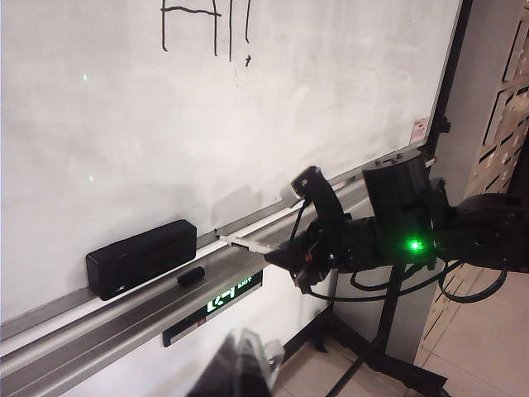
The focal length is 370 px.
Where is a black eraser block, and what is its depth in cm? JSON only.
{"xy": [129, 262], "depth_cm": 40.6}
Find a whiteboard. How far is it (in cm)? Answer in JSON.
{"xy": [131, 136], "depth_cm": 38.0}
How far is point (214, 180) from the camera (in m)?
0.495
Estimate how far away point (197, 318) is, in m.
1.061
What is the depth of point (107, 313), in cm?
42.2
